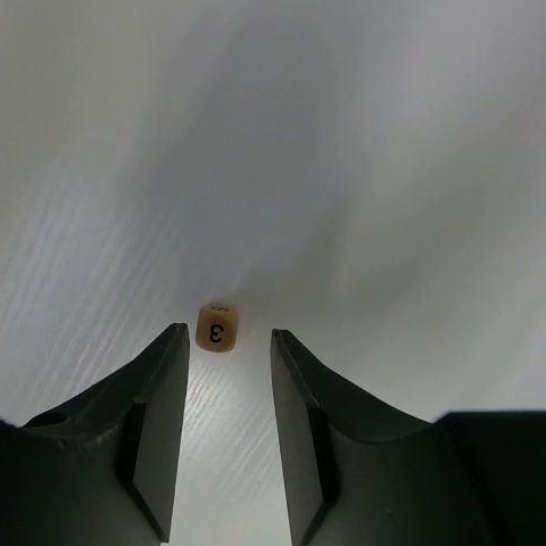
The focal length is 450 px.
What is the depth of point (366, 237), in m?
0.18
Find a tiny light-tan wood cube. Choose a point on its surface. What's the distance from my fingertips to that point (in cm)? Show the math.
Where the fingertips would meet: pixel (225, 343), depth ≈ 14.9 cm
Tiny light-tan wood cube: pixel (216, 334), depth ≈ 17.1 cm
Forward = object depth − fingertip depth = 17.1 − 14.9 = 2.2 cm
Right of the fingertips ≈ -0.4 cm
Down from the fingertips ≈ 0.0 cm
Distance = √(forward² + right² + down²) = √(2.2² + (-0.4)² + 0.0²) = 2.2 cm
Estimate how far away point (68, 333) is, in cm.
18.6
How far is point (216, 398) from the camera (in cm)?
19.0
